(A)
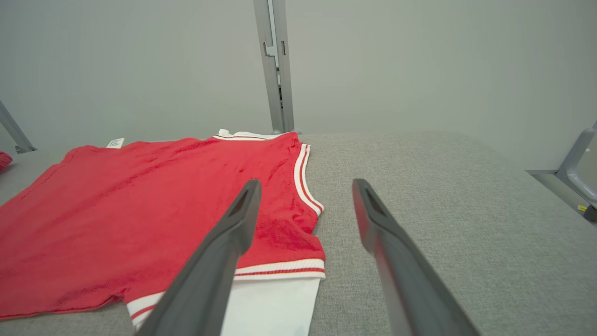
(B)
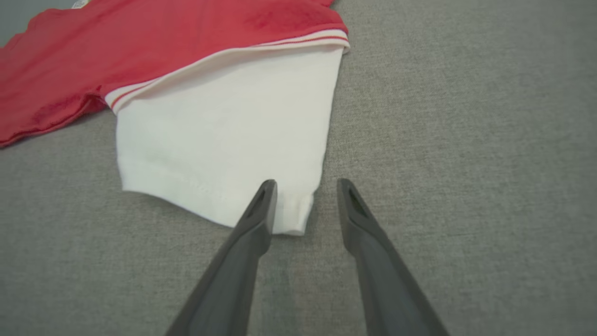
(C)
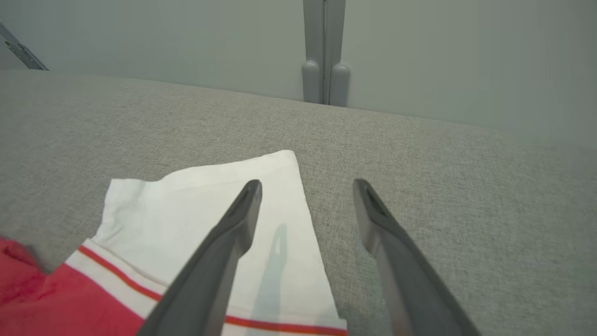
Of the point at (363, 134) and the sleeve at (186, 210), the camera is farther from the point at (363, 134).
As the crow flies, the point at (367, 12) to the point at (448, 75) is 186mm.
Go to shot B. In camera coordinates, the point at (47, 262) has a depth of 115mm.
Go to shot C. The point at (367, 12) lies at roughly 368mm from the camera.
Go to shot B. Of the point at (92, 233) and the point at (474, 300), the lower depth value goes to the point at (474, 300).
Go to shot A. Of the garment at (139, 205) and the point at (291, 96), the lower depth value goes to the garment at (139, 205).
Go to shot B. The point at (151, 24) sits 217mm from the camera.
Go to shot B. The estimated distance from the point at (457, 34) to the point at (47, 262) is 276mm.
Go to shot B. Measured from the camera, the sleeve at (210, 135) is 132mm away.
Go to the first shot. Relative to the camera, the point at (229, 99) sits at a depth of 702mm.
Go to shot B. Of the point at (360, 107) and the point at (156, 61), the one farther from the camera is the point at (156, 61).
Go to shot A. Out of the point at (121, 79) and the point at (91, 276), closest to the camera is the point at (91, 276).
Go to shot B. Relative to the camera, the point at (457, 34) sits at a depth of 145mm.
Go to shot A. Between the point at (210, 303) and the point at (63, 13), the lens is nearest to the point at (210, 303).
